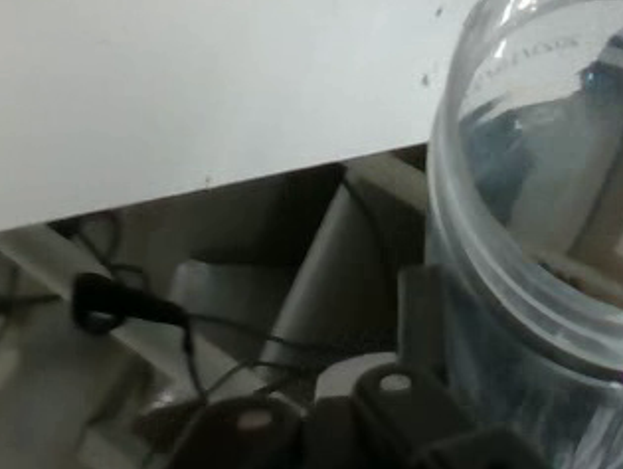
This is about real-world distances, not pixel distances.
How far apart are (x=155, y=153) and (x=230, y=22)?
0.06 m

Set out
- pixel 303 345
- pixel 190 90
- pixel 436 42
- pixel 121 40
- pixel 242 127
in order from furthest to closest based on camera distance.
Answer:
pixel 303 345 > pixel 436 42 > pixel 242 127 > pixel 190 90 > pixel 121 40

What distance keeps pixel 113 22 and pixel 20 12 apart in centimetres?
4.4

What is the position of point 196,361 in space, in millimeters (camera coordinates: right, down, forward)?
(-76, 85, 823)

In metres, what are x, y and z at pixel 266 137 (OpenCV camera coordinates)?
(-0.021, -0.045, 0.556)

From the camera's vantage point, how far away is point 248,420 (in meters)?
0.14

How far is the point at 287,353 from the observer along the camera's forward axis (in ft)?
5.04

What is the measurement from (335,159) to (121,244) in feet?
2.96

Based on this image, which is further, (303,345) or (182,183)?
(303,345)

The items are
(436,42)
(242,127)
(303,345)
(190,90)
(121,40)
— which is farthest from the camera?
(303,345)

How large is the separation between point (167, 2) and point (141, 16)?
1.3 centimetres

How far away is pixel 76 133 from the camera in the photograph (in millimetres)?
445

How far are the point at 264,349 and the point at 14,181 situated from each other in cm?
114.5

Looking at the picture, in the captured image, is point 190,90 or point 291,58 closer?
point 190,90

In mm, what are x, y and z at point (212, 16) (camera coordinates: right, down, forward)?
(-39, -86, 472)

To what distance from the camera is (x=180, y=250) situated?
63.34 inches

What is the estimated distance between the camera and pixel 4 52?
39.5cm

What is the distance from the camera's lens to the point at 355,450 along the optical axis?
0.14 m

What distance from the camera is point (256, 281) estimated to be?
5.744ft

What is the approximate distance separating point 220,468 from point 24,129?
31.2cm

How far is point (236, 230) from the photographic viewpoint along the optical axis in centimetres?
168.7

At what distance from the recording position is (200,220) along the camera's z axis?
1.60 m
